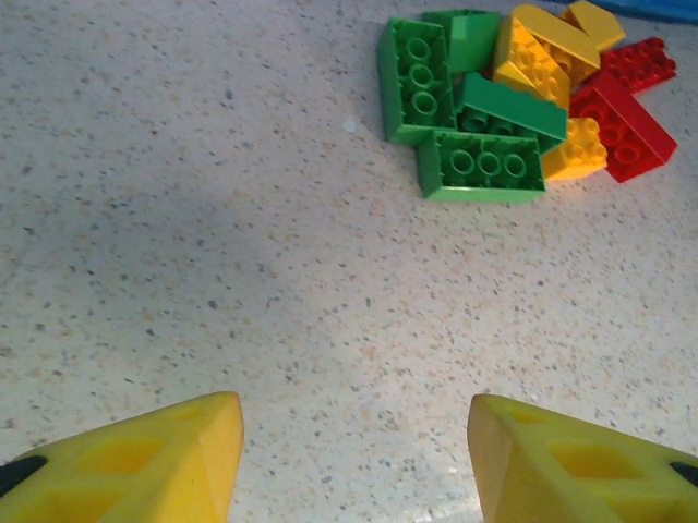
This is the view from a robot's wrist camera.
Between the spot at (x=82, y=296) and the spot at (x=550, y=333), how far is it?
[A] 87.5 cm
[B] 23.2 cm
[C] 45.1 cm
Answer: B
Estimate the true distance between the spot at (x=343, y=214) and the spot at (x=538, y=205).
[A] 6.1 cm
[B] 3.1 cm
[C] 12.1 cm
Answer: C
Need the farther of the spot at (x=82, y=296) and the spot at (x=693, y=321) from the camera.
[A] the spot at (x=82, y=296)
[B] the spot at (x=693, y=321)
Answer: B
